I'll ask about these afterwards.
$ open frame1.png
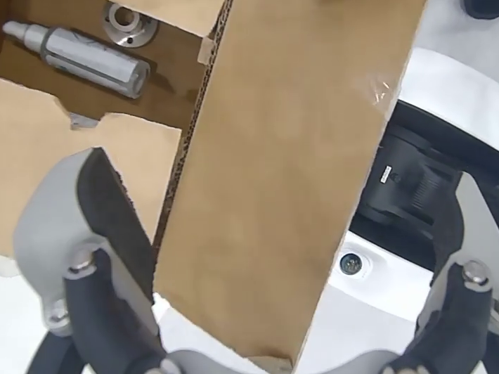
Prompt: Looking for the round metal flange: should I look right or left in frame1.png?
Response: left

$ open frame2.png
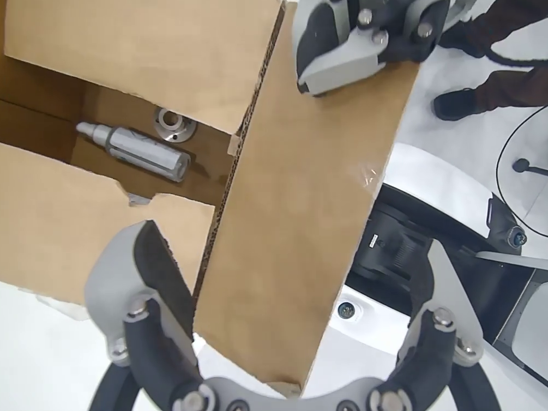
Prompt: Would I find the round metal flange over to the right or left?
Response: left

